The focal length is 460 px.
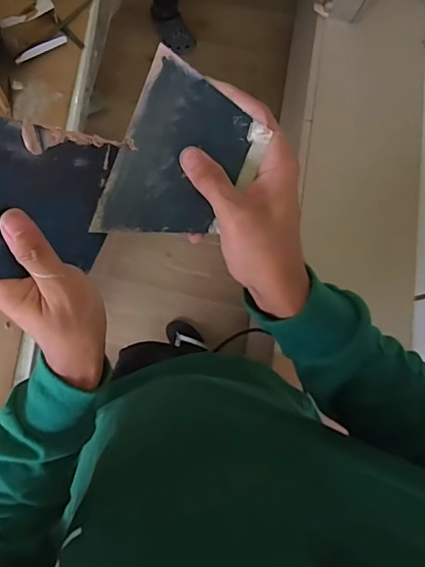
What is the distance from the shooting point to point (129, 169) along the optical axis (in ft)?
1.057

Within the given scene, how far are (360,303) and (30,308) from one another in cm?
25.0

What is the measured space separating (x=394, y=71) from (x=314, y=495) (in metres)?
1.248

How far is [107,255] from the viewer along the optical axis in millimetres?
1563

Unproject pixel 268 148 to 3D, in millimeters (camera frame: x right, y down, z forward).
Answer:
(37, -98, 323)

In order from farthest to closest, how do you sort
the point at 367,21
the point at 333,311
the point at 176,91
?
the point at 367,21 > the point at 333,311 > the point at 176,91

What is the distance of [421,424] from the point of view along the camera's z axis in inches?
15.67

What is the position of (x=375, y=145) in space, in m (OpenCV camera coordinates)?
(0.435, -0.396, 1.313)

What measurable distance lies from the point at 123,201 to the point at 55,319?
0.320 feet

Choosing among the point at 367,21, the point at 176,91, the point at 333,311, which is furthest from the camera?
the point at 367,21

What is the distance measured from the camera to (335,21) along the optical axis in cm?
121.3

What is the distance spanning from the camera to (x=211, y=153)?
331mm

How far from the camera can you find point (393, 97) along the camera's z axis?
1280 mm

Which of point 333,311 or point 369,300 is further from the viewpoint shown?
point 369,300

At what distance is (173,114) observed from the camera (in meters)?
0.322

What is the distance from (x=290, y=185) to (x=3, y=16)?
0.749 metres

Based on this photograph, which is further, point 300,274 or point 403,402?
point 403,402

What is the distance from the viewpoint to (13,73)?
2.549ft

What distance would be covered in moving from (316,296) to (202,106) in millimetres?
162

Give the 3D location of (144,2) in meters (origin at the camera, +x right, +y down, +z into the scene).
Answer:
(-0.271, -1.151, 1.676)

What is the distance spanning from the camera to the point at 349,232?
1.335 m

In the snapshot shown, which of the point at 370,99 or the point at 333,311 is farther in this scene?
the point at 370,99

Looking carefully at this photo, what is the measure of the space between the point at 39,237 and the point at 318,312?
0.207m
